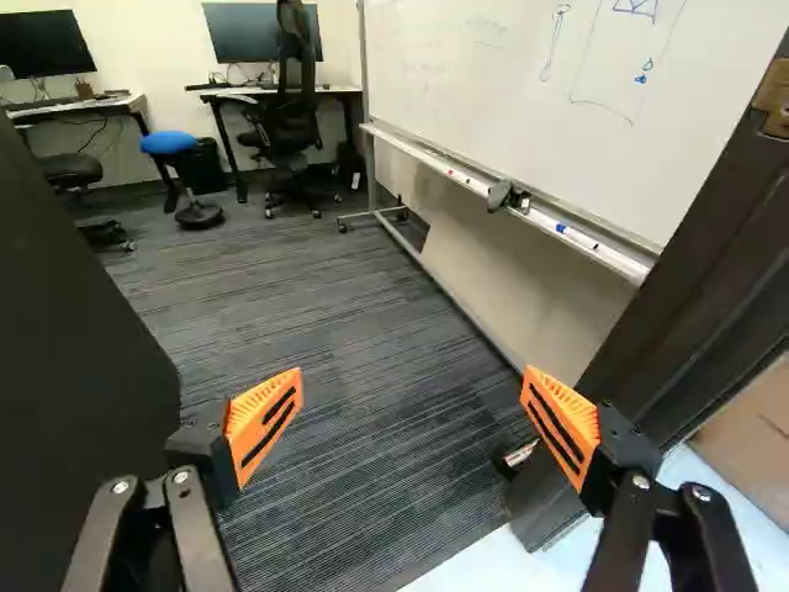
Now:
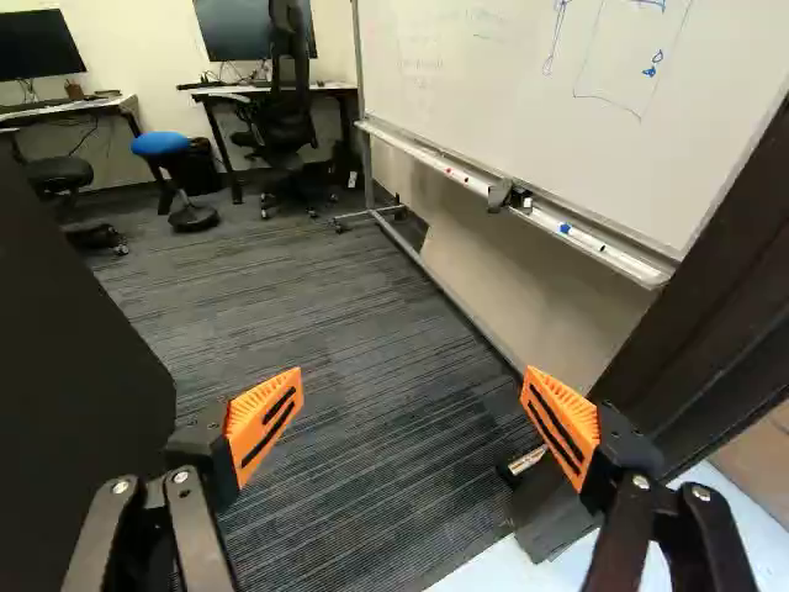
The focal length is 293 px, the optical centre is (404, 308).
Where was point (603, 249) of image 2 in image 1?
[596, 248]
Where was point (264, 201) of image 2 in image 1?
[268, 201]
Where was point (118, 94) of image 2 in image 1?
[127, 94]
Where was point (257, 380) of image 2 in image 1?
[260, 375]
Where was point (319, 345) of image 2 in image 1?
[322, 341]
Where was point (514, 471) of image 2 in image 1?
[510, 463]
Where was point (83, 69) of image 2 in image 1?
[93, 69]
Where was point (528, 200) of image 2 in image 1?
[526, 200]
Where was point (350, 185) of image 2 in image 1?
[354, 186]
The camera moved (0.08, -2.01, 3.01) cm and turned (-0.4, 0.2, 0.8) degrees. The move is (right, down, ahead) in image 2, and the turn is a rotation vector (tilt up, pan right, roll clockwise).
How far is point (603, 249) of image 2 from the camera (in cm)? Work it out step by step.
Same point in image 1: (596, 248)
Lens distortion: small
With the camera's turn undone = (596, 248) rotated by (0.4, -0.2, -0.8) degrees = (594, 243)
Parallax in x = 594 - 603 = -9 px, too small to triangulate
Depth by eye ≈ 64.2 cm
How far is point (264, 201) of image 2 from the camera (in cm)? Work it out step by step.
Same point in image 1: (268, 201)
Lens distortion: small
With the camera's turn undone = (268, 201) rotated by (0.4, -0.2, -0.8) degrees = (265, 200)
Parallax in x = 265 - 264 = 1 px, too small to triangulate
Depth by eye ≈ 254.1 cm
